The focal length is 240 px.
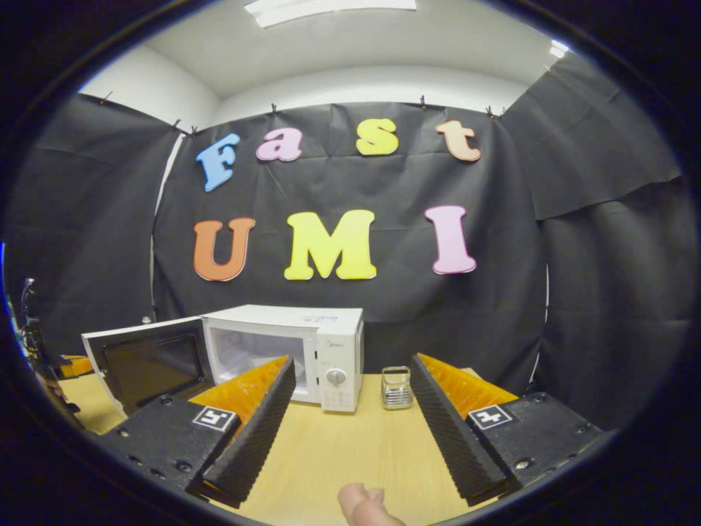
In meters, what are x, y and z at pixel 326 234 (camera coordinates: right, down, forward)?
(-0.092, -0.124, 0.903)

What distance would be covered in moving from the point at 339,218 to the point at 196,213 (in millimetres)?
711

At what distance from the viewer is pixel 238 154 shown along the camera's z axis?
0.972 m

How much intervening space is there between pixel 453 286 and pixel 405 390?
479mm

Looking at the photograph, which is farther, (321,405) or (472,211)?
(472,211)

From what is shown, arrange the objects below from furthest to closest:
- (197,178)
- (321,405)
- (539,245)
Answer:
1. (197,178)
2. (539,245)
3. (321,405)

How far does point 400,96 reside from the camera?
40.42 inches

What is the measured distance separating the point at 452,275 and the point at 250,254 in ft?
2.667

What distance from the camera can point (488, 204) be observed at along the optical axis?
0.828 meters

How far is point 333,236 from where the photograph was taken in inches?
35.37

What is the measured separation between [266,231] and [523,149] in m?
1.308

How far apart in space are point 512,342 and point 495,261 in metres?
0.396

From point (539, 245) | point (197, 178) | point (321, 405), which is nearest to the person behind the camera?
point (321, 405)

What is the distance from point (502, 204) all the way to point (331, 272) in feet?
2.595

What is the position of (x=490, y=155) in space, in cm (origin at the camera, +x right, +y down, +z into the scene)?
(64.7, -56.6, 83.5)

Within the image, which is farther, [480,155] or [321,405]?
[480,155]

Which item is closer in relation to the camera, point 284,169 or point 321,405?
point 321,405

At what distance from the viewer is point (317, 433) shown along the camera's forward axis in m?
0.366

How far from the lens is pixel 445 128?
35.39 inches

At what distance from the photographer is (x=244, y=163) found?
0.967 metres

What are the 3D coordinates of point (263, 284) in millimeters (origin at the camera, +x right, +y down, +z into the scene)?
(-351, 98, 895)

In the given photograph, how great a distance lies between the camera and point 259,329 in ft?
1.577

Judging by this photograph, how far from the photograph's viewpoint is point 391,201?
0.891 m
